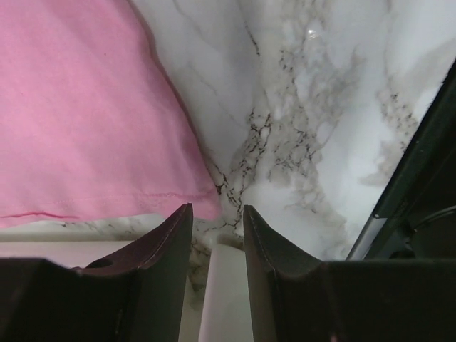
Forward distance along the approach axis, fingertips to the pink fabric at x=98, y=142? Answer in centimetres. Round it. Approx. 2 centimetres.
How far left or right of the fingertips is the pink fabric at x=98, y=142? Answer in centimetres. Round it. Left 6 centimetres.
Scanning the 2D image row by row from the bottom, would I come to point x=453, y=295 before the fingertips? Yes.
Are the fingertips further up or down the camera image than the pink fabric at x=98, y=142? Down.
